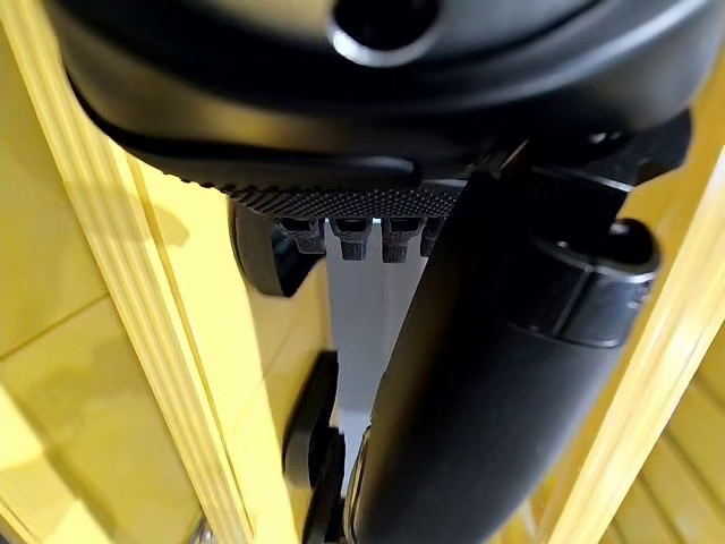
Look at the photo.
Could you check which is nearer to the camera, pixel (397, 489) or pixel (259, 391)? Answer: Pixel (397, 489)
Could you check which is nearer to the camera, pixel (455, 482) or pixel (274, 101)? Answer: Pixel (274, 101)
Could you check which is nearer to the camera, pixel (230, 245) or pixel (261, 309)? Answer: Pixel (230, 245)
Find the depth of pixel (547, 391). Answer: 6.4 cm
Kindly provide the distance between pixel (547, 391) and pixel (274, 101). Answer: 6.6 cm
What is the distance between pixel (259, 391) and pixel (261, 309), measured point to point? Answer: 10.2 cm
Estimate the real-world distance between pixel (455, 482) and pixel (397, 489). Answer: 1.4 cm
